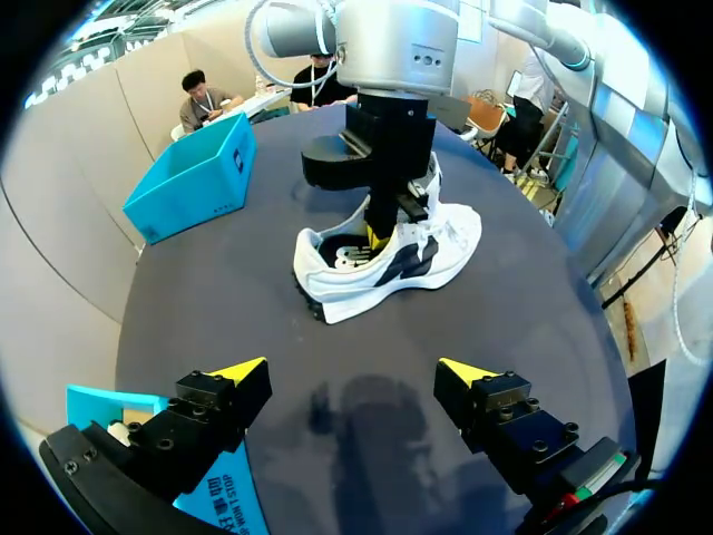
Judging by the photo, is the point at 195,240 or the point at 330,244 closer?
the point at 330,244

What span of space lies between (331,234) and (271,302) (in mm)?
139

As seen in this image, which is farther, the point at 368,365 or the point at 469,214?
the point at 469,214

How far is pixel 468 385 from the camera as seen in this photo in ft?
0.248

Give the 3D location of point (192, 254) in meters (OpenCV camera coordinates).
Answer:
(-0.335, -0.038, 0.405)

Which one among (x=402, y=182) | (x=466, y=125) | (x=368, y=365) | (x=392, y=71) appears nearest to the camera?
(x=392, y=71)

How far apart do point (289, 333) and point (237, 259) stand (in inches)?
7.13

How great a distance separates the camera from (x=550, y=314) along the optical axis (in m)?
0.275

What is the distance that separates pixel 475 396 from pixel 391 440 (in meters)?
0.208

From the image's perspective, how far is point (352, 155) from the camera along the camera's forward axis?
17.7cm

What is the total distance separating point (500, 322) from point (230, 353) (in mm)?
387

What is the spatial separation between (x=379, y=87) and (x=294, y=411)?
13.16 inches

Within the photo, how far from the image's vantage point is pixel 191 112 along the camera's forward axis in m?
1.328

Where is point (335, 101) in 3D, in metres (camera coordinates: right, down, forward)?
(-0.133, -1.258, 1.402)

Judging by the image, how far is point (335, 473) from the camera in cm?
19.7

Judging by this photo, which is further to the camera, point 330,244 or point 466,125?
point 466,125

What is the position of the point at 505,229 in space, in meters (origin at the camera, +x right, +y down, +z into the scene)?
(0.289, -0.084, 0.379)

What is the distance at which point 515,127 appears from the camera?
1420 mm

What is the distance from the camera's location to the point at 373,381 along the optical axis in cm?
26.0

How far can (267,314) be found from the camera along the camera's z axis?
1.049 feet

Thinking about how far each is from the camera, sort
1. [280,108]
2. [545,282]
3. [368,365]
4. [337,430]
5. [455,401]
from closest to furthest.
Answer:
[455,401] → [337,430] → [368,365] → [545,282] → [280,108]

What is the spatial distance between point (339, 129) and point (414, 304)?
636mm

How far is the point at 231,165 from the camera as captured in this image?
0.419 m
